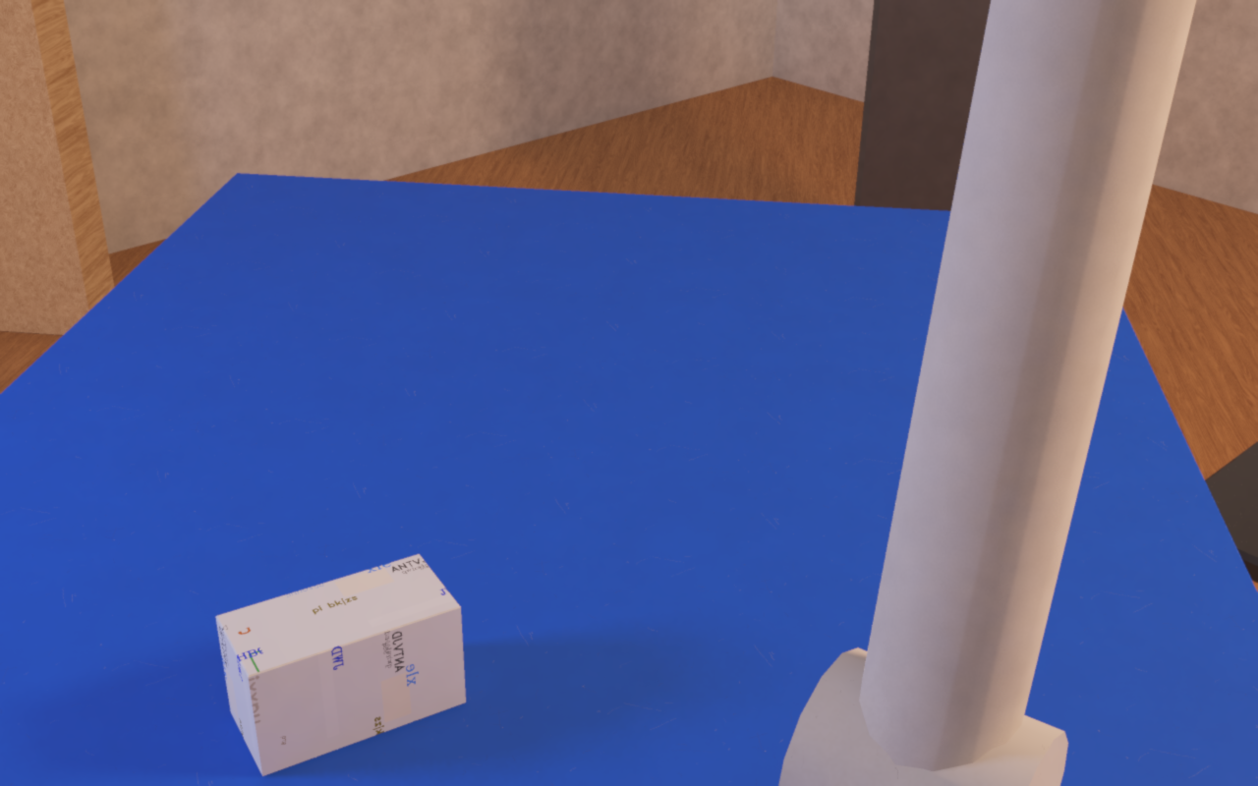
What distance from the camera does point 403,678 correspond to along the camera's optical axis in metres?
0.87

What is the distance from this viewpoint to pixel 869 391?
4.218ft

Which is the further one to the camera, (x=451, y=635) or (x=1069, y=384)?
(x=451, y=635)

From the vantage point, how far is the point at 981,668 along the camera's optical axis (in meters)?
0.63

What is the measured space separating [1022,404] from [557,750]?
1.358 feet

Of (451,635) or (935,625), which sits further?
(451,635)

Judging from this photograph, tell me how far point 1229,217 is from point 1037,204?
342.1 centimetres

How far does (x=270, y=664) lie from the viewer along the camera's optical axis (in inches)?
32.05

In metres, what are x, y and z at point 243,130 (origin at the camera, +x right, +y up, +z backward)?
(-0.957, 0.653, -3.455)

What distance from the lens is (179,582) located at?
1.01 metres

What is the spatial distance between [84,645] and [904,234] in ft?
3.39

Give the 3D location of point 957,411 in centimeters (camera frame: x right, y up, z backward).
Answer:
(14.1, -0.8, -59.6)

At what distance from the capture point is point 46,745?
86.3cm

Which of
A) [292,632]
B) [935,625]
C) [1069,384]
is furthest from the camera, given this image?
[292,632]

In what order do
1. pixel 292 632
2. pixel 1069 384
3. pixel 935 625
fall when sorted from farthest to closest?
pixel 292 632
pixel 935 625
pixel 1069 384

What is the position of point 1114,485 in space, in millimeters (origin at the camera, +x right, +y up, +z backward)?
(400, -77, -1148)

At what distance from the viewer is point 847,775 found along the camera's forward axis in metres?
0.67

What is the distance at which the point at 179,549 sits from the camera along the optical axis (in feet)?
3.44

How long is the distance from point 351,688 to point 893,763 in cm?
35.1

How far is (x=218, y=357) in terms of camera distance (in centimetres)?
132.7

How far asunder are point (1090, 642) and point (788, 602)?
21.0 centimetres

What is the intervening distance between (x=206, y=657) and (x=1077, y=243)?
646 millimetres

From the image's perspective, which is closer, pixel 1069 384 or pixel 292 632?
pixel 1069 384
